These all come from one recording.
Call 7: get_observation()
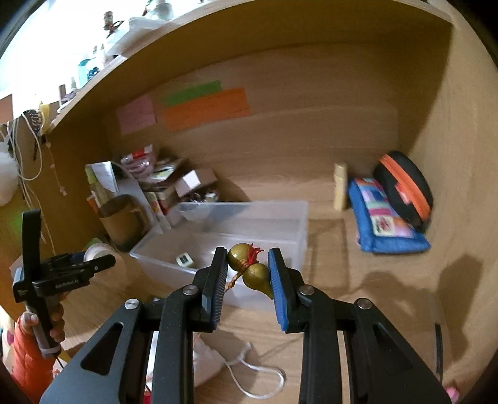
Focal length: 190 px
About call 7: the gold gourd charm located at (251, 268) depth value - 108 millimetres
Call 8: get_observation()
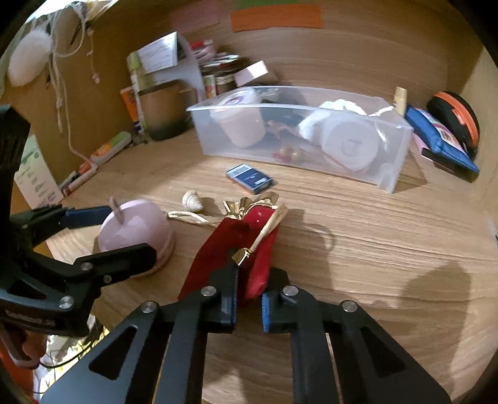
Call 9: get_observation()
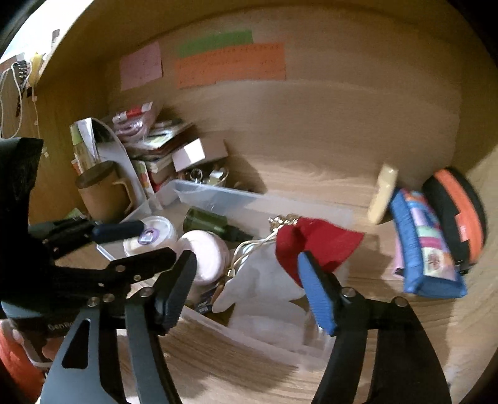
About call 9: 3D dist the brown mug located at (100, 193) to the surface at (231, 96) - 278 millimetres
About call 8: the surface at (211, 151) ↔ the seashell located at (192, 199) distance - 108 millimetres
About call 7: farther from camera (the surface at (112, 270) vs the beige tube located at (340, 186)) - the beige tube located at (340, 186)
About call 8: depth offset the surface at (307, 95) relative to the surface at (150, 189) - 54 millimetres
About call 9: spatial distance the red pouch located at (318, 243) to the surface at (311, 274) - 73 millimetres
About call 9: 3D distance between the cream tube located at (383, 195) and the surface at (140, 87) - 513 millimetres
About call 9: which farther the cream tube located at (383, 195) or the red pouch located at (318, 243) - the cream tube
